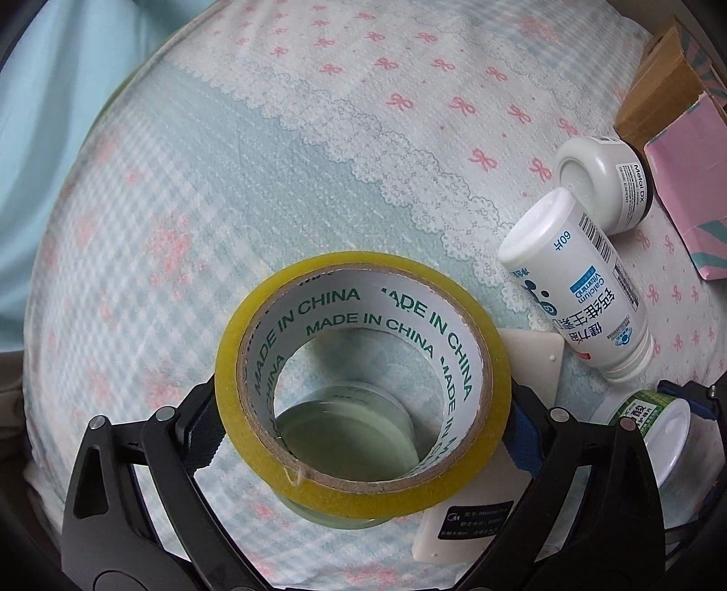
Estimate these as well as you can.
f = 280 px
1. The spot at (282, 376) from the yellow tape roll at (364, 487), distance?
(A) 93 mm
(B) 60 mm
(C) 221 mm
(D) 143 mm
(A) 93 mm
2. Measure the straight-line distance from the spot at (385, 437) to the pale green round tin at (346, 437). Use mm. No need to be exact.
15 mm
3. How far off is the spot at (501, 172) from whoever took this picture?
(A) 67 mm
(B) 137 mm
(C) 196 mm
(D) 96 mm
(B) 137 mm
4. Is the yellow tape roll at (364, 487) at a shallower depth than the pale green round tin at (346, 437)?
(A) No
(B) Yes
(B) Yes
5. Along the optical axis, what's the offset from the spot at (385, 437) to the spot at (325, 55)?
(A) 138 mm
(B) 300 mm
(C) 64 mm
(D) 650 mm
(C) 64 mm
